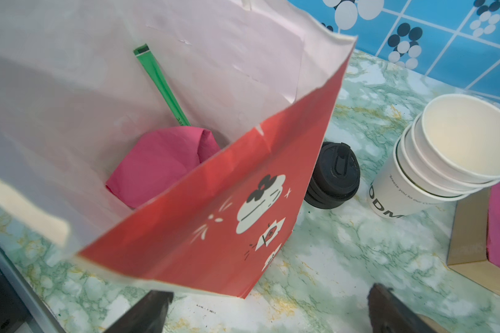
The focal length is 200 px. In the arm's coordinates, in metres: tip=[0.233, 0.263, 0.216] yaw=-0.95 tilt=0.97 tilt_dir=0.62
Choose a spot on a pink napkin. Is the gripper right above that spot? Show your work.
Pink napkin: at (168, 153)
Spot straight below the gripper: (266, 297)
Gap right in the image ≈ -0.112 m
Gap up in the image ≈ 0.138 m
Image right, in the arm's axes = (cos(yaw), sin(yaw)) = (cos(-0.95), sin(-0.95)) = (0.582, -0.813)
Image up, in the arm's axes = (-sin(yaw), cos(yaw)) = (0.813, 0.582)
Move = gap right × image right + gap up × image up = -0.112 × (0.582, -0.813) + 0.138 × (0.813, 0.582) = (0.047, 0.171) m
New position = tip + move = (0.233, 0.263) + (0.047, 0.171) = (0.280, 0.434) m
Length of the move = √(0.047² + 0.171²) = 0.177 m
Lined up (within 0.02 m)? 0.177 ≥ 0.02, so no
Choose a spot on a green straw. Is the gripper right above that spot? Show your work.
Green straw: at (143, 53)
Spot straight below the gripper: (266, 297)
Gap right in the image ≈ -0.114 m
Gap up in the image ≈ 0.190 m
Image right, in the arm's axes = (cos(yaw), sin(yaw)) = (cos(-0.95), sin(-0.95)) = (0.582, -0.813)
Image up, in the arm's axes = (-sin(yaw), cos(yaw)) = (0.813, 0.582)
Move = gap right × image right + gap up × image up = -0.114 × (0.582, -0.813) + 0.190 × (0.813, 0.582) = (0.088, 0.203) m
New position = tip + move = (0.233, 0.263) + (0.088, 0.203) = (0.321, 0.466) m
Length of the move = √(0.088² + 0.203²) = 0.221 m
Lined up (within 0.02 m)? 0.221 ≥ 0.02, so no
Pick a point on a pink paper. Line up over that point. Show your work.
Pink paper: at (497, 246)
Spot straight below the gripper: (266, 297)
Gap right in the image ≈ 0.281 m
Gap up in the image ≈ 0.047 m
Image right, in the arm's axes = (cos(yaw), sin(yaw)) = (cos(-0.95), sin(-0.95)) = (0.582, -0.813)
Image up, in the arm's axes = (-sin(yaw), cos(yaw)) = (0.813, 0.582)
Move = gap right × image right + gap up × image up = 0.281 × (0.582, -0.813) + 0.047 × (0.813, 0.582) = (0.202, -0.201) m
New position = tip + move = (0.233, 0.263) + (0.202, -0.201) = (0.435, 0.062) m
Length of the move = √(0.202² + (-0.201)²) = 0.285 m
Lined up before the move (within 0.02 m)? 0.285 ≥ 0.02, so no
